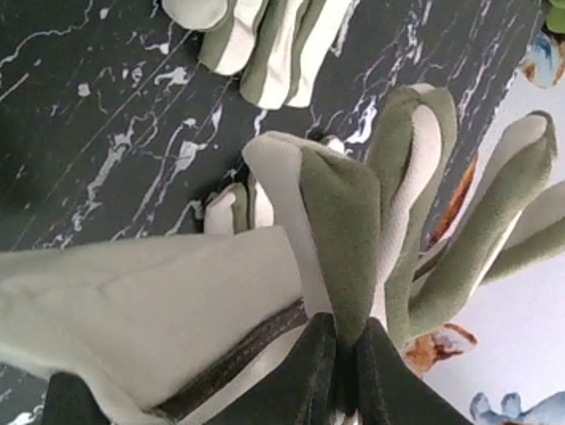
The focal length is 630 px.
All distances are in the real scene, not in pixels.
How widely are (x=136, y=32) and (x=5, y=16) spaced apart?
6.4cm

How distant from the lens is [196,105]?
36.4 centimetres

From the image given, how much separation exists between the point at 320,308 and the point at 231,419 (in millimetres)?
61

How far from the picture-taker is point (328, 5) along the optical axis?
38.9cm

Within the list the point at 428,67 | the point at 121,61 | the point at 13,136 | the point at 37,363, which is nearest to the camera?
the point at 37,363

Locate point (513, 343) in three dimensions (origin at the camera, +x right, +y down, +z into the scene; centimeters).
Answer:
(27.6, 15.6, 71.5)

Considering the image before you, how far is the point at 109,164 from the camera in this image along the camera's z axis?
1.104 feet

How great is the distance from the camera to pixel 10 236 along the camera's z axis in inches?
12.16

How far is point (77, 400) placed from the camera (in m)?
0.16

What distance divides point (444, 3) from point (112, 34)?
32.9 centimetres

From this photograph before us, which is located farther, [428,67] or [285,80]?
[428,67]

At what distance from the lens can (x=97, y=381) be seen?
202 mm

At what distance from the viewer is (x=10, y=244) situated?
1.019 feet

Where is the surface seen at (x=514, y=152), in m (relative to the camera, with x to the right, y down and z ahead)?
(0.056, -0.015, 0.147)

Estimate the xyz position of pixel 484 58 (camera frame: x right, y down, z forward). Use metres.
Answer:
(0.211, -0.161, 0.642)

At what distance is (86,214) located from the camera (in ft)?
1.11

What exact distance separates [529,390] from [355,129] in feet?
1.32

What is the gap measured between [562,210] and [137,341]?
0.14 m

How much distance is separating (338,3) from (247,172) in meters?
0.12

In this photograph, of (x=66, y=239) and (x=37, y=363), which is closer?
(x=37, y=363)

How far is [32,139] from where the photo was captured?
0.30 m

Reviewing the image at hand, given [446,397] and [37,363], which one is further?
[446,397]

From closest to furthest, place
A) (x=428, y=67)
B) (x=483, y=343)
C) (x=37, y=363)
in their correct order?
(x=37, y=363) < (x=428, y=67) < (x=483, y=343)
